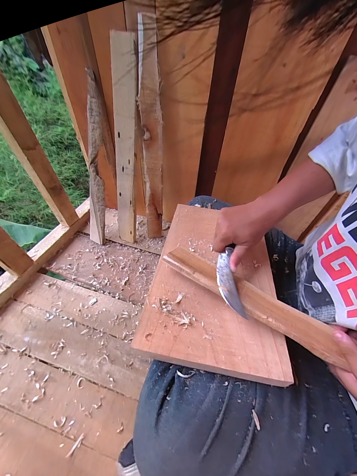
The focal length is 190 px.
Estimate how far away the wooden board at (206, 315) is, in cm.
34.2
